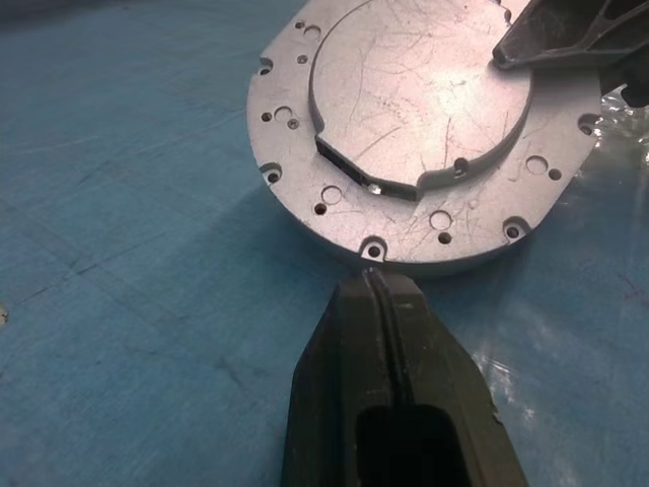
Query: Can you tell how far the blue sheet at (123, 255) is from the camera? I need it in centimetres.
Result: 12.6 centimetres
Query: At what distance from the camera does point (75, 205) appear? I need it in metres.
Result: 0.145 metres
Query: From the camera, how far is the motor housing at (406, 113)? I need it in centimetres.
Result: 11.0 centimetres
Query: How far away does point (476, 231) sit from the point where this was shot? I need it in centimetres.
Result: 10.4 centimetres
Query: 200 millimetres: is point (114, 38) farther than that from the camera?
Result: yes
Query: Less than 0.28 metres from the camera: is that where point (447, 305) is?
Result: yes
